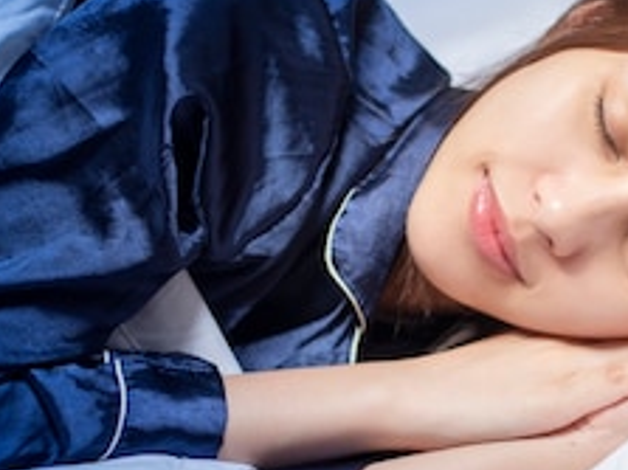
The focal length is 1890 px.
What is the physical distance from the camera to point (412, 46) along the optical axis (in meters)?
1.58

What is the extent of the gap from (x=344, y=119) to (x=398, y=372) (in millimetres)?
251

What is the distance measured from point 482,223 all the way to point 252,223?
191 mm

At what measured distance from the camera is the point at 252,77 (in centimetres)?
144

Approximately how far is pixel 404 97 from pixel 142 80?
237 millimetres

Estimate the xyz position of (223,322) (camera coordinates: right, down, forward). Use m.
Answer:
(-0.07, 0.07, 1.46)

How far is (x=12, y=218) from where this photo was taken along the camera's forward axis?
1.33 metres

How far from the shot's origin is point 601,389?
1312 millimetres

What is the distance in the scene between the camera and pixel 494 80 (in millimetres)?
1486

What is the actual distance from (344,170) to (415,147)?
58mm

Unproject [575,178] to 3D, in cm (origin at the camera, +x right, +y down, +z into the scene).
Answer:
(18, -4, 130)

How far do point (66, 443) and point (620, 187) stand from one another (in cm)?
41

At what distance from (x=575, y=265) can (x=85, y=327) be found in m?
0.34

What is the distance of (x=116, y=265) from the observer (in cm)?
132

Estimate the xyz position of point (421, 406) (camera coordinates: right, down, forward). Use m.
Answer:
(0.08, 0.12, 1.33)

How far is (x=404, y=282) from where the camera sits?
4.82 feet

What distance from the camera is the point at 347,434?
4.33ft

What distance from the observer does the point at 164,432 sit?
50.7 inches
